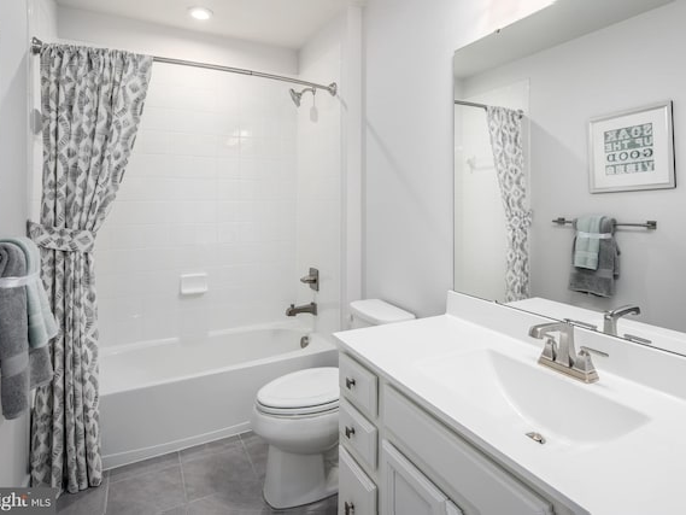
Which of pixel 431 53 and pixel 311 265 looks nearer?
pixel 431 53

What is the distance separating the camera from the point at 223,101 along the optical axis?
9.32 ft

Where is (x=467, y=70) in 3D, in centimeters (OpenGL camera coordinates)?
(50, 75, -156)

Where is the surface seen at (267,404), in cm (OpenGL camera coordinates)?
(-32, -63, -168)

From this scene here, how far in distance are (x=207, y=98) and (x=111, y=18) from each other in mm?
696

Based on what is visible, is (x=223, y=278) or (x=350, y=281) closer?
(x=350, y=281)

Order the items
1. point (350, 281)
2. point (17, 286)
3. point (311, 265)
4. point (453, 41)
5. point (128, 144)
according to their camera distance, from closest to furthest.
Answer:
point (17, 286) → point (453, 41) → point (128, 144) → point (350, 281) → point (311, 265)

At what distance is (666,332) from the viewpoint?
983 mm

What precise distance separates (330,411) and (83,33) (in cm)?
269

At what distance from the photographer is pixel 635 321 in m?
1.04

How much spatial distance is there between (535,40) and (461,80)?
34 cm

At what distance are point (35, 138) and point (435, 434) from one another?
2222 millimetres

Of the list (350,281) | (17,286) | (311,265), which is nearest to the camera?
(17,286)

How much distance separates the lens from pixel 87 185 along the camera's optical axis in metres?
1.83

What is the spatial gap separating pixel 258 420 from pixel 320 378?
36cm

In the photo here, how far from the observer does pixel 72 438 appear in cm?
179

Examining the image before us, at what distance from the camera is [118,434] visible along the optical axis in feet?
6.55

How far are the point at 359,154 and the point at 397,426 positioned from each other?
1727 mm

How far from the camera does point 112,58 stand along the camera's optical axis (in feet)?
6.22

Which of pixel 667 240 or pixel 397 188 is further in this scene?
pixel 397 188

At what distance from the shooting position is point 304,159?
2.99 meters

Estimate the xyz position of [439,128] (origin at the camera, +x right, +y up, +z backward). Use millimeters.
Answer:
(435, 580, -1739)

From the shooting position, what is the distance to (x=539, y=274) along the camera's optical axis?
4.32 feet
